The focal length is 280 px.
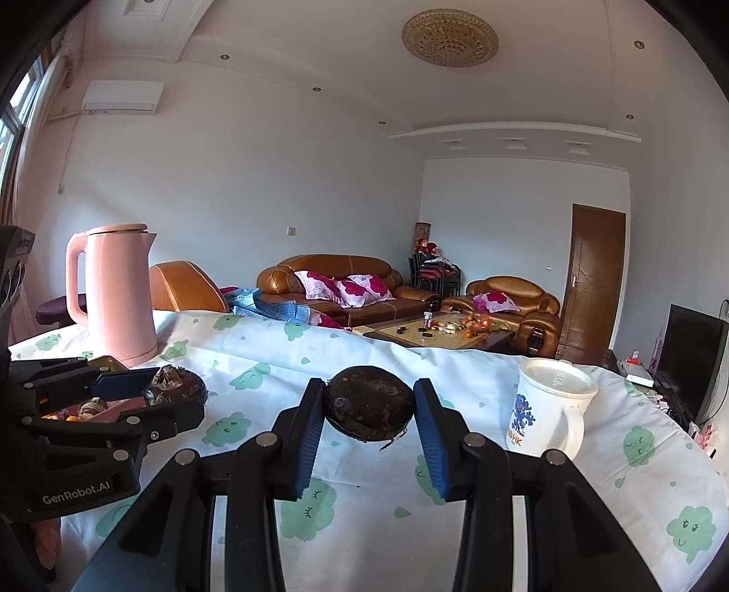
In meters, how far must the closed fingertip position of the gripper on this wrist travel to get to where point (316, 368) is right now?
0.279

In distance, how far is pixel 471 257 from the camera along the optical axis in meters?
4.144

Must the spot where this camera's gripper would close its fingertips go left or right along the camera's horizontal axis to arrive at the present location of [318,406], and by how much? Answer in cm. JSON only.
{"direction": "left", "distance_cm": 2.0}

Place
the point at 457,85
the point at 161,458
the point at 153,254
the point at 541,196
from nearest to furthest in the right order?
the point at 161,458 < the point at 153,254 < the point at 457,85 < the point at 541,196

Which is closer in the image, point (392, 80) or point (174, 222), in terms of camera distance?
point (174, 222)

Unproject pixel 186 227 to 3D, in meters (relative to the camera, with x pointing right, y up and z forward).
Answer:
(-1.647, 0.786, 2.060)

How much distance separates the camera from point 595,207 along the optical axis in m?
2.813

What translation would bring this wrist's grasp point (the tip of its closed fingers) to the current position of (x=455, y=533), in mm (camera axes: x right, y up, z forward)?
(66, -132, 28)

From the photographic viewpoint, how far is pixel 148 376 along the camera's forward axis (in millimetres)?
139

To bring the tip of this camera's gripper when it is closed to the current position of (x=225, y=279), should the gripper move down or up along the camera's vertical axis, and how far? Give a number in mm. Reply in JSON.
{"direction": "up", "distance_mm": 368}

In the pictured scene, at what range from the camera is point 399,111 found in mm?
2953

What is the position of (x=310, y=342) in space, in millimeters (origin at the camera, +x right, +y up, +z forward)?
(-88, -44, 418)

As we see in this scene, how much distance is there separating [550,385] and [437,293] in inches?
139.42

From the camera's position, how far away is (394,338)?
1.698 metres

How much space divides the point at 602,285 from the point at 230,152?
487.5 cm

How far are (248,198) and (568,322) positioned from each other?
14.352 feet

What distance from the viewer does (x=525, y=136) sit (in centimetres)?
272.9

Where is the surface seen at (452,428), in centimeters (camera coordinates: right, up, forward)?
(2.8, -3.8, 8.4)

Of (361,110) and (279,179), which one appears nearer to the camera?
(279,179)

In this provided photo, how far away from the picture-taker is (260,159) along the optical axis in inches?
95.65

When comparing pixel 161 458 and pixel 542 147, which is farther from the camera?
pixel 542 147

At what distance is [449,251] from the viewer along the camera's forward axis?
438.0 centimetres

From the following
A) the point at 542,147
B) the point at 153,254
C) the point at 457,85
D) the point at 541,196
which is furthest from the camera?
the point at 541,196

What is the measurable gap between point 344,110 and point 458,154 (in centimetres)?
206.0

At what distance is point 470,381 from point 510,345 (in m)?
2.084

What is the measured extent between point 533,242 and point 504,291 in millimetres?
956

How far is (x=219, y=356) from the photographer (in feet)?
1.308
